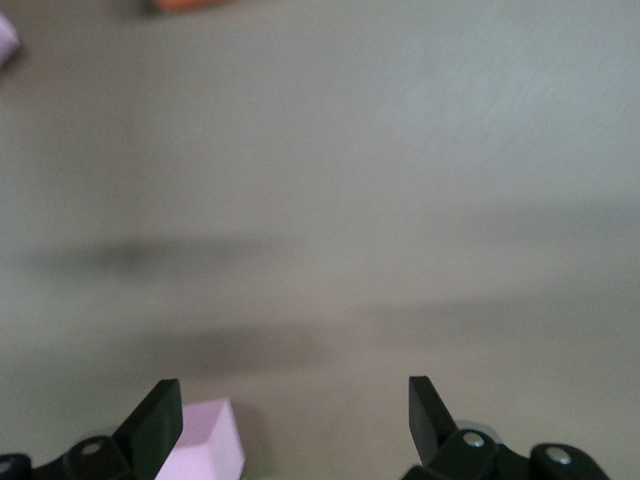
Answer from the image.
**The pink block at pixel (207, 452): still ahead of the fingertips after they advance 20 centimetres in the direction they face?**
no

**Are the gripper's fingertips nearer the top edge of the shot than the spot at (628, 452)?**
yes

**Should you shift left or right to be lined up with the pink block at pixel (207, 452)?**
left

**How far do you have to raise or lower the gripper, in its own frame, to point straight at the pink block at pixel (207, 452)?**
down: 8.5 centimetres

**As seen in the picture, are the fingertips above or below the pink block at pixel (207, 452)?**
above

